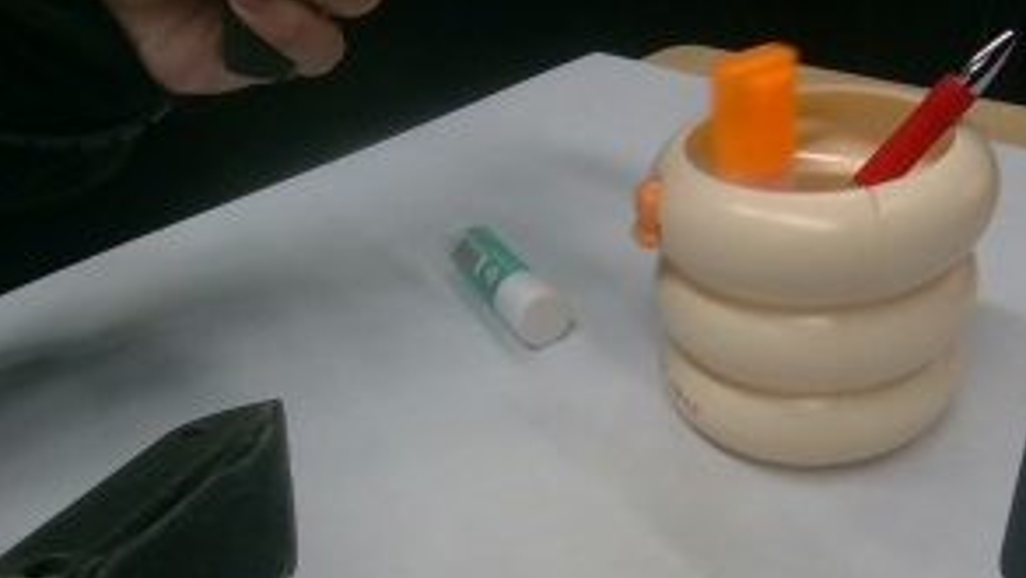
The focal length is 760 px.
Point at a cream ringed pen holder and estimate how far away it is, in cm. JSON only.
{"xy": [814, 281], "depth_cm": 20.2}
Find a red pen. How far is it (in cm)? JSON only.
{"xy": [954, 92], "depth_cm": 20.9}
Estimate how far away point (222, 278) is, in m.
0.43
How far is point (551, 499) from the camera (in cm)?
26.5
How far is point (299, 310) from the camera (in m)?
0.39
